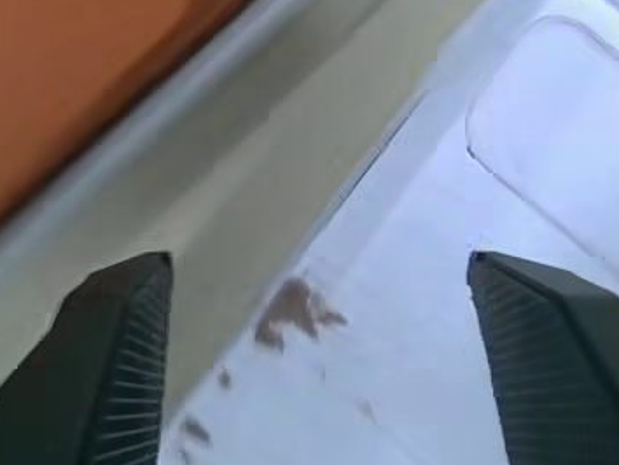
How far apart, point to point, are point x=336, y=362 and point x=417, y=446, in millimeters?
about 25 mm
So is point x=336, y=362 further from the camera than 260 mm, would you say? Reply YES or NO.
NO
What is the Euclidean distance between point x=289, y=67 and point x=247, y=402, in millimeters?
about 75 mm
